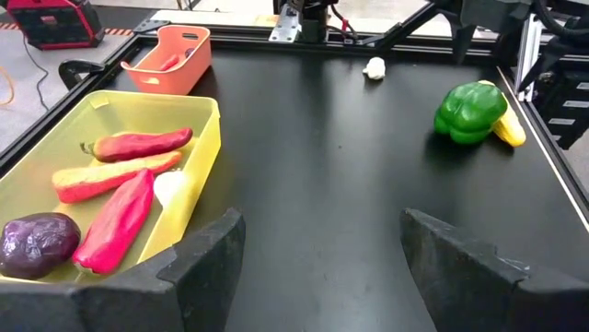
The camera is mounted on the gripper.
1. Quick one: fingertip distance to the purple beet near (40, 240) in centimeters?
Estimated at 30.2 cm.
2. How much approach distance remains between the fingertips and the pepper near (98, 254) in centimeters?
The pepper near (98, 254) is 14.4 cm ahead.
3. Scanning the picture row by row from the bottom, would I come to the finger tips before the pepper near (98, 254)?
No.
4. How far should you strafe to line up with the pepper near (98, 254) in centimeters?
For the pepper near (98, 254): 20.3 cm left.
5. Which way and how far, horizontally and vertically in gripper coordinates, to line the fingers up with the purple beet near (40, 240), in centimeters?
Move the gripper 25.0 cm left and 10.0 cm down.
